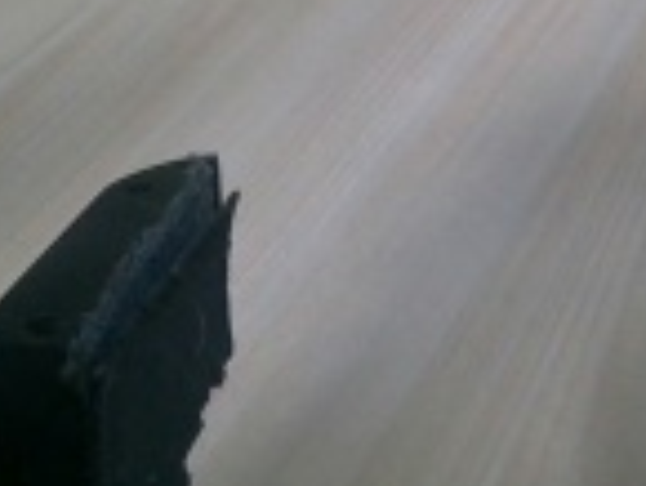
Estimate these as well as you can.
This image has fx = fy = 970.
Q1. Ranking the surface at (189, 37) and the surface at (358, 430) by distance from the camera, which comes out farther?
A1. surface at (189, 37)

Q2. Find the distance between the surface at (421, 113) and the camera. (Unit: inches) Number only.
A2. 8.4

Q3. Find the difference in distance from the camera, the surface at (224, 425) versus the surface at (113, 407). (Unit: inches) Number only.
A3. 4.0

